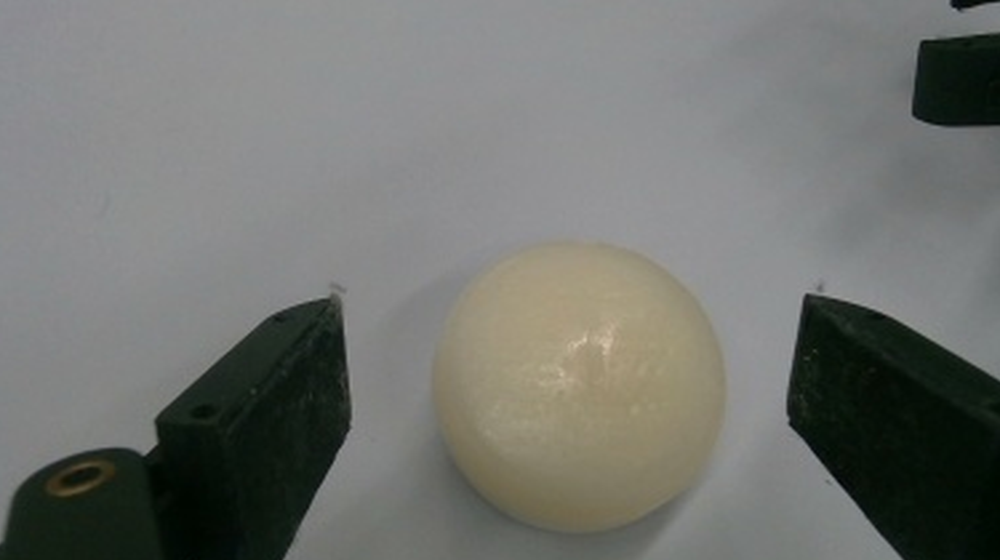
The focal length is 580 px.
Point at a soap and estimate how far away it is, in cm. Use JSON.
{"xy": [580, 382], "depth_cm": 12.0}
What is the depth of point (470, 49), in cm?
22.8
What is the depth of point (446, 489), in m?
0.140
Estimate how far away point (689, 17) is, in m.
0.252
